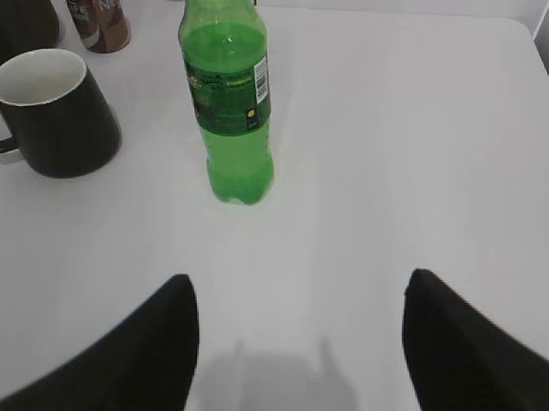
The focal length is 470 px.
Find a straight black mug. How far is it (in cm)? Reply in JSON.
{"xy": [55, 112], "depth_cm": 37.1}
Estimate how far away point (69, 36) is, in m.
0.56
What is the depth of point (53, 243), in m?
0.39
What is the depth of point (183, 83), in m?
0.52
